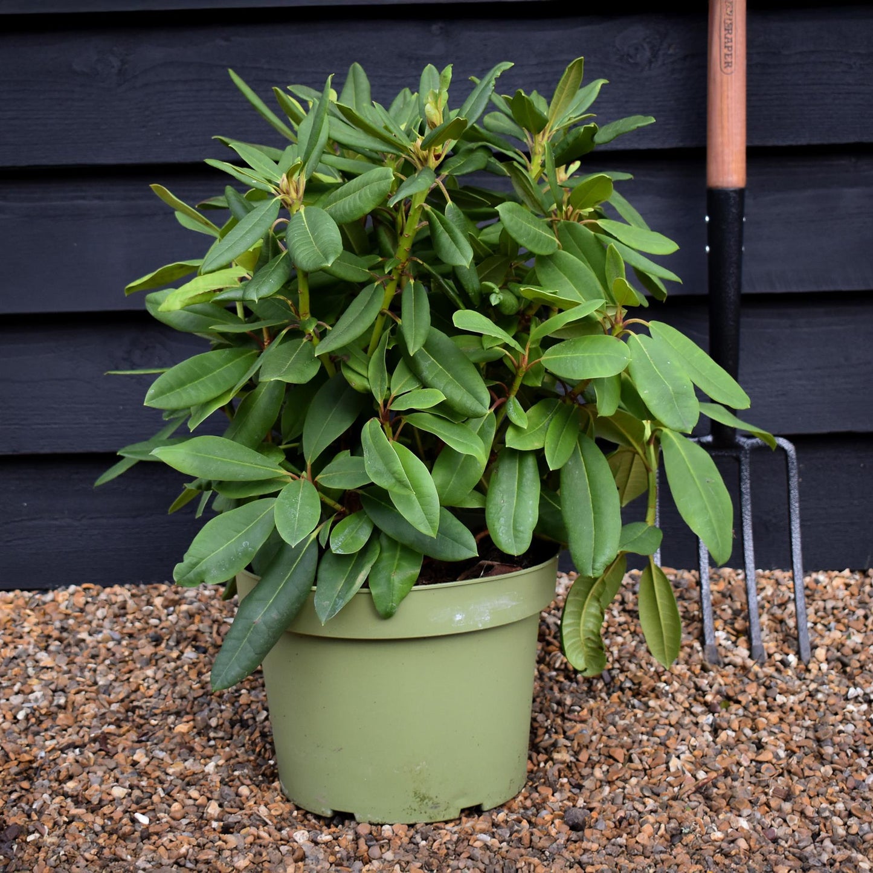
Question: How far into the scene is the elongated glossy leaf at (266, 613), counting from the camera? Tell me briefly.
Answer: Looks like 1122 mm.

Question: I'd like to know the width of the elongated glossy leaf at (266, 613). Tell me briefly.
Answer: About 44 mm.

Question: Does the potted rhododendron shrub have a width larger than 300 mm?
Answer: yes

